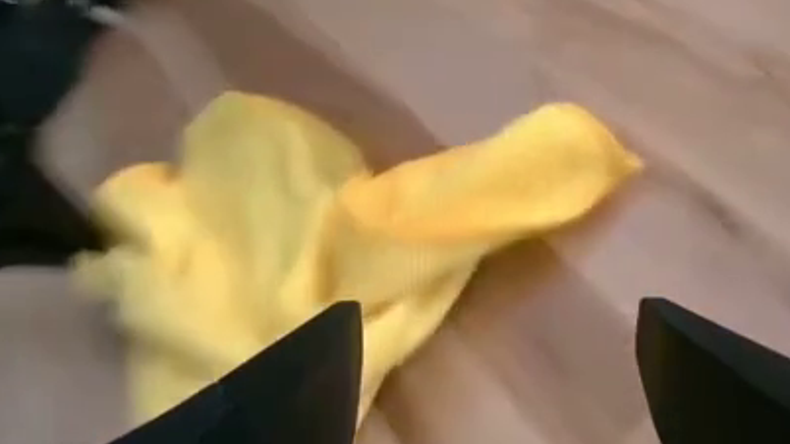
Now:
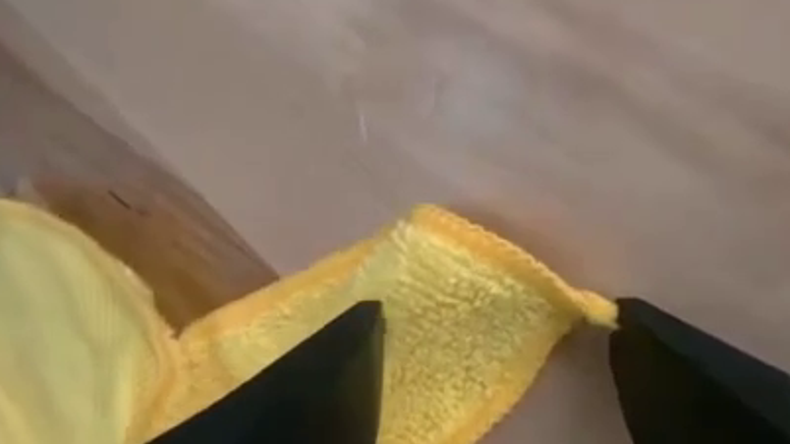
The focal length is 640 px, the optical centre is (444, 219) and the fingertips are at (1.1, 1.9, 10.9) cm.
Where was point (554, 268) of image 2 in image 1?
[616, 136]
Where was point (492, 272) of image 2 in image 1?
[582, 136]
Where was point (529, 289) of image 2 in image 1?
[600, 147]
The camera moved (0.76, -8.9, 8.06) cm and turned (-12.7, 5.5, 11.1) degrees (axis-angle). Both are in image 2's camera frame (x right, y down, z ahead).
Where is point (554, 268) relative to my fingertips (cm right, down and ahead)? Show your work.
Same point in image 1: (616, 136)
Lens distortion: small
Corrected for the turn = (616, 136) rotated by (12.7, -5.5, -11.1) degrees = (526, -39)
Parallax in y = -39 - 268 = -307 px
Pixels from centre = -39 - 219 = -258 px
Depth = (focal length * move down - pixels from centre * move ahead) / parallax = (640 * (-8.9) - (-258) * 8.06) / (-307) = (-5696 - (-2079.48)) / (-307) = -3616.52 / (-307) = 11.8 cm
Right of the camera = (x - centre x) * depth / focal length = (554 - 444) * 11.8 / 640 = 2.0 cm
Down from the camera = (y - centre y) * depth / focal length = (268 - 219) * 11.8 / 640 = 0.9 cm
From the fingertips = (right, down, depth) - fingertips = (2.0, 0.9, 11.8) - (1.1, 1.9, 10.9) = (0.9, -1.0, 0.9) cm
Is that point where the fingertips would close? maybe
